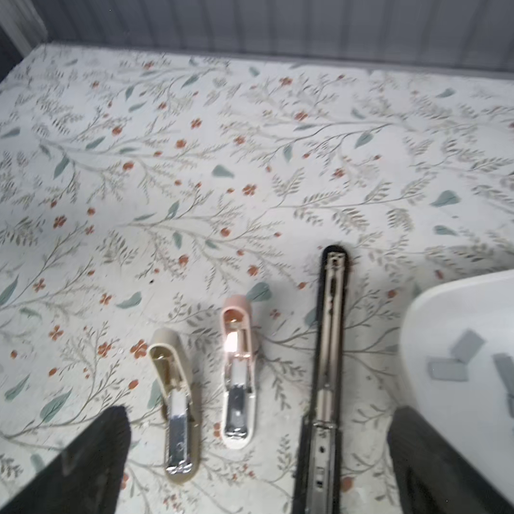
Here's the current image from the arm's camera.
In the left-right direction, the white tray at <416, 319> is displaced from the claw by five inches right.
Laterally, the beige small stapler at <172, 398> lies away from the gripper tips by three inches left.
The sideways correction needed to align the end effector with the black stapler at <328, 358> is two inches right.
